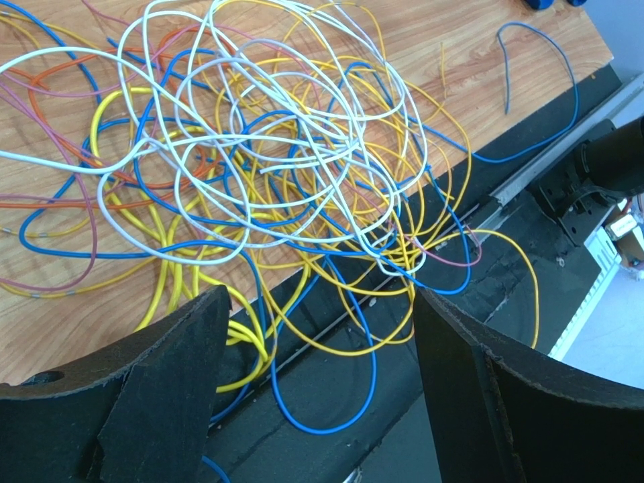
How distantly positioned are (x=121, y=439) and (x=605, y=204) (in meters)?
0.46

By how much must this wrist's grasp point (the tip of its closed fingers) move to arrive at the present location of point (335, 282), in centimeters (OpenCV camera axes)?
(0.8, 0.1, 8.5)

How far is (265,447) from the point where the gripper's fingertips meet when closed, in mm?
100

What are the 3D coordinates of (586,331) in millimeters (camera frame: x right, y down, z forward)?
(218, 74, 354)

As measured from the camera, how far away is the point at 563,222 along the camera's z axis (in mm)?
376

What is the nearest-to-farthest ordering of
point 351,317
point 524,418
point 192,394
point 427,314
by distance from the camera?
point 524,418 → point 192,394 → point 427,314 → point 351,317

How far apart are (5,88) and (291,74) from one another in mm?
144

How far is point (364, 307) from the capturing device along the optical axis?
10.20 inches

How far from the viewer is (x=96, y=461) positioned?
0.205ft

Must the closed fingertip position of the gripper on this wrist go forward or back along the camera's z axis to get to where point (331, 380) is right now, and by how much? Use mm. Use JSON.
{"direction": "forward", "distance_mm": 85}

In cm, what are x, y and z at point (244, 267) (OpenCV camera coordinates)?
(-4.1, 1.4, 23.1)

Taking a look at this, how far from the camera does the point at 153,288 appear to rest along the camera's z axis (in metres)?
0.20

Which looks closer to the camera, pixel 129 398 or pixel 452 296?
pixel 129 398

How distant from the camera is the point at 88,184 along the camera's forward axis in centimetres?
20.7

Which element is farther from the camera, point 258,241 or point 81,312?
point 258,241

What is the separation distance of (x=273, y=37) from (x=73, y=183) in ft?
0.54

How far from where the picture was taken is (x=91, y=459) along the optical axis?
6.1cm

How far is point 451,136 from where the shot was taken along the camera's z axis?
0.35 m

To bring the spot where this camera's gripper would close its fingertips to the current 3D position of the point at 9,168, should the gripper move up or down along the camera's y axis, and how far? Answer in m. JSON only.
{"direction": "up", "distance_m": 0.053}

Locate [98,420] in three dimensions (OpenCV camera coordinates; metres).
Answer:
(-0.032, 0.026, 0.062)

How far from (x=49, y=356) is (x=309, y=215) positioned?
5.68 inches

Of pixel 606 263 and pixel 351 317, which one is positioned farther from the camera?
pixel 606 263

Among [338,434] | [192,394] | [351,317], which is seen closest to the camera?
[192,394]

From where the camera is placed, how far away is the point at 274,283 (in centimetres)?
23.6

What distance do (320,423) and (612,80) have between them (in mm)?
611

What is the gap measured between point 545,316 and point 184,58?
0.31m

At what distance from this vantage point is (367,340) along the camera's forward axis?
0.25m
